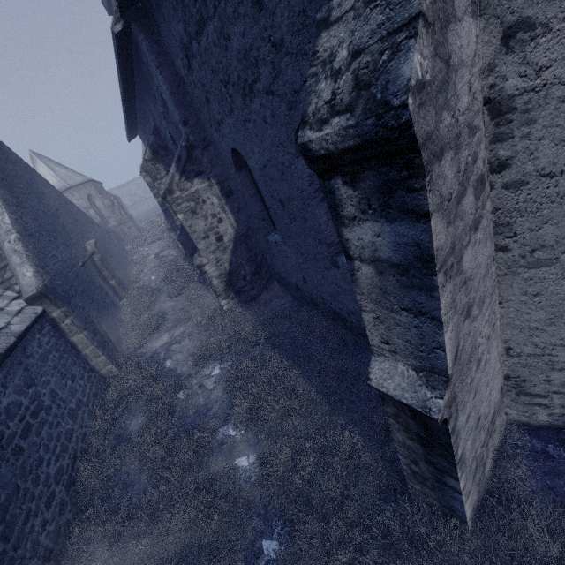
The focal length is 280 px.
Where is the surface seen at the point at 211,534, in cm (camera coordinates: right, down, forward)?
(-93, 329, 369)

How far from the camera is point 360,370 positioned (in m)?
5.00

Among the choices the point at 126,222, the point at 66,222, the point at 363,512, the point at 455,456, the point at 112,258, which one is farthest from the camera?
the point at 126,222

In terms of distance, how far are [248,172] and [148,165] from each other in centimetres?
596

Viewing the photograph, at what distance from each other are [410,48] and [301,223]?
3.69 meters

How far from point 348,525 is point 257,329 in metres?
4.56

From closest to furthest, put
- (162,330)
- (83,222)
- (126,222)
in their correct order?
(162,330) → (83,222) → (126,222)

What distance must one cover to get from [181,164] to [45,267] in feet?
16.2

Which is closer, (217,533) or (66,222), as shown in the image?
(217,533)

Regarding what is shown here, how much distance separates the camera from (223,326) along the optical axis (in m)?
8.12

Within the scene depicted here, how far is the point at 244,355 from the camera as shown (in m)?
6.64

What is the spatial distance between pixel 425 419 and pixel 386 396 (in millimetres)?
354

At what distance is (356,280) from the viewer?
2090 millimetres

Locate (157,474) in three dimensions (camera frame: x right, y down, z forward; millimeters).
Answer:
(-2173, 3340, 4914)

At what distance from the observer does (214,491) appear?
13.6 feet

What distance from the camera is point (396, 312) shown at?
1.98 metres

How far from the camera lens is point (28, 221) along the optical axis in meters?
8.95

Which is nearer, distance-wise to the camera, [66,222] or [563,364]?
[563,364]

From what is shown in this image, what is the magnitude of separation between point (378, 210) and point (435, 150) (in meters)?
0.40

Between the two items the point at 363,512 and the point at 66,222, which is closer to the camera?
the point at 363,512

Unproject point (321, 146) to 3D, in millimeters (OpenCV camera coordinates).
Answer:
(221, -763, 1590)

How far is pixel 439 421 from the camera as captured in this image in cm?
192

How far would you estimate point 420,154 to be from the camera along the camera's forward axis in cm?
132
